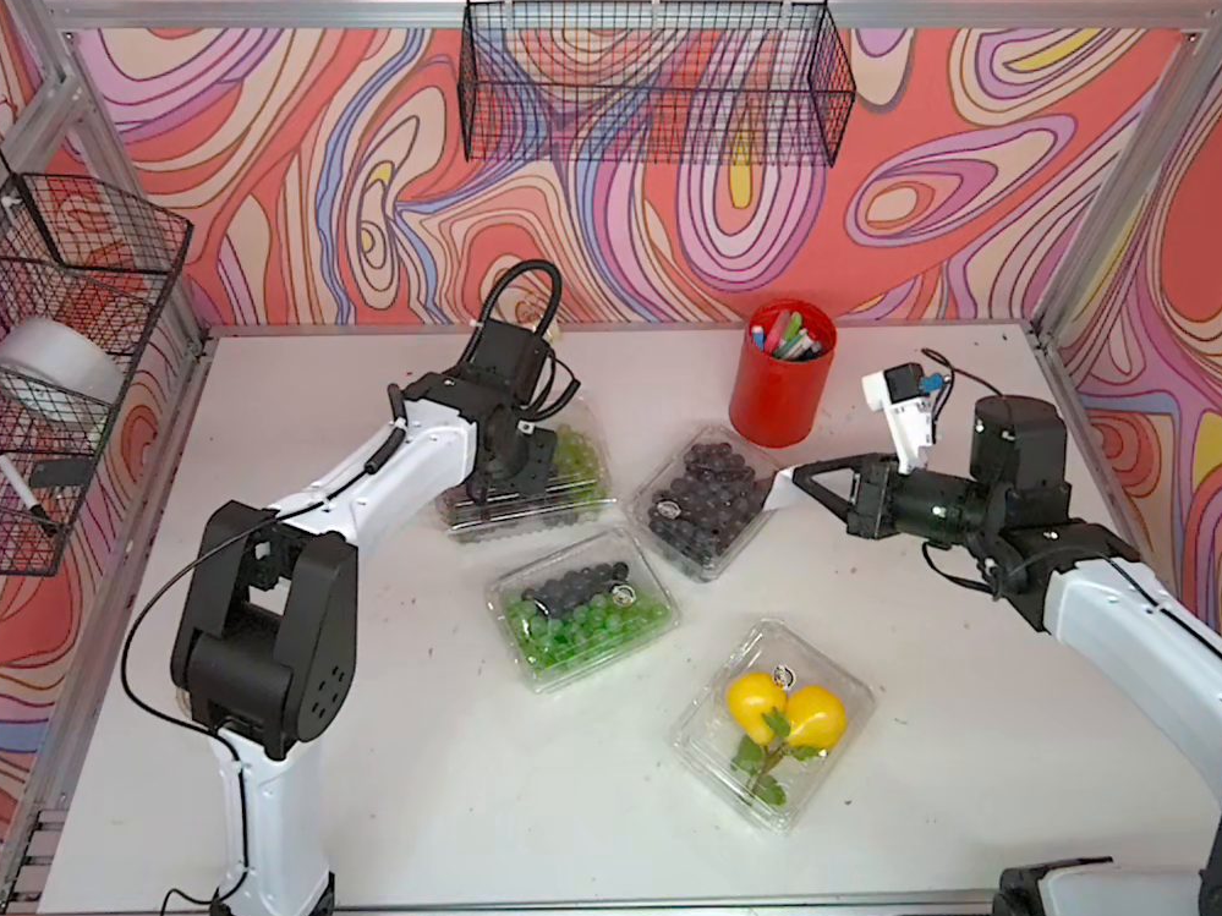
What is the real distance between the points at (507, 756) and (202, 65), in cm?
79.4
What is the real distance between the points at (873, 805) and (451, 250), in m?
0.801
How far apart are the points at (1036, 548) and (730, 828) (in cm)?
39.7
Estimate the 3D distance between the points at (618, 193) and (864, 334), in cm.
39.9
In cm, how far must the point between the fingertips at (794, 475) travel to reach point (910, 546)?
12.0
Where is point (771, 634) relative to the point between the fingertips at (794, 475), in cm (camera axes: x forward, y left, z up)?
6.3, 0.8, -16.2
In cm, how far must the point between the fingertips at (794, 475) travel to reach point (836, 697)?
22.0
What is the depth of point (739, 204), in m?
1.125
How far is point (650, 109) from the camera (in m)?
1.025
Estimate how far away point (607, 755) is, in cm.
87.8
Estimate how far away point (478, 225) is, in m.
1.140
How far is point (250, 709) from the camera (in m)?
0.532
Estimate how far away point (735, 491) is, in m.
0.990
